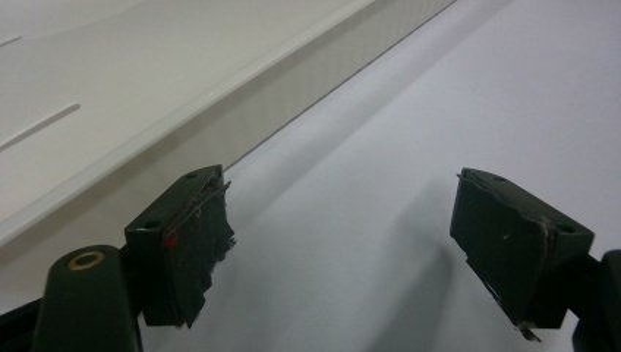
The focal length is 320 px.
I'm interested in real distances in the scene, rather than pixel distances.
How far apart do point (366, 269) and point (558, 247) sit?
5.5cm

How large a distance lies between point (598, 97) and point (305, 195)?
5.52 inches

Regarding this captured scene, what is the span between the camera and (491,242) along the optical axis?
0.244 feet

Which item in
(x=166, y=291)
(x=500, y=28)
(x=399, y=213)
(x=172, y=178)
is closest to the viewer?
(x=166, y=291)

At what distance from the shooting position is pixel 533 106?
139 millimetres

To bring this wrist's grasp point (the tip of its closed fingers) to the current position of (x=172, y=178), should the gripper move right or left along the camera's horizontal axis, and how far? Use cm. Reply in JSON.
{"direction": "left", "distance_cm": 4.9}

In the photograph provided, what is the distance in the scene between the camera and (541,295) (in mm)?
64

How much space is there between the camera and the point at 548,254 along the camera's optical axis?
0.06m

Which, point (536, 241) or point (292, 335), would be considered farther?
point (292, 335)

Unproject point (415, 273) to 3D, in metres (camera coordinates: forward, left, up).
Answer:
(0.103, -0.034, -0.032)

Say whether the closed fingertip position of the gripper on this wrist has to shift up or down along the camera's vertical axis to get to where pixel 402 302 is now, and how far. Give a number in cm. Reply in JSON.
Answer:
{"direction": "down", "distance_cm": 3.2}

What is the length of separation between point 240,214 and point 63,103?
0.334 ft

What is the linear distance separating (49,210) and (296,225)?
0.226 feet

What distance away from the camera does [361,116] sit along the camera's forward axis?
0.14 meters

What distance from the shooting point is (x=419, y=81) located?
0.483 ft

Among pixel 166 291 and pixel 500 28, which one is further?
pixel 500 28

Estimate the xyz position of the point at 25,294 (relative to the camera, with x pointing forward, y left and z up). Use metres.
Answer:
(0.077, 0.070, -0.029)

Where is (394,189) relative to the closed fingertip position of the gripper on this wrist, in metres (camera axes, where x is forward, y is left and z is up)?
(0.005, -0.022, 0.002)

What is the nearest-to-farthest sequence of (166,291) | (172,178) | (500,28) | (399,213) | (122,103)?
(166,291)
(172,178)
(399,213)
(122,103)
(500,28)

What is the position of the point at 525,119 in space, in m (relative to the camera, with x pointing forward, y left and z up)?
(0.136, -0.092, 0.024)

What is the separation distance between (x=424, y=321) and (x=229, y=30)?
0.524 feet

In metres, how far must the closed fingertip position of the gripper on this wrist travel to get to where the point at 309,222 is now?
0.01

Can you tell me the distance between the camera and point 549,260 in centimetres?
6.2

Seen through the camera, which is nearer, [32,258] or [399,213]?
[32,258]

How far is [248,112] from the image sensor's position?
10.9 centimetres

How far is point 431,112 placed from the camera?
0.14m

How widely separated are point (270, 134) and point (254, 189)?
0.02 metres
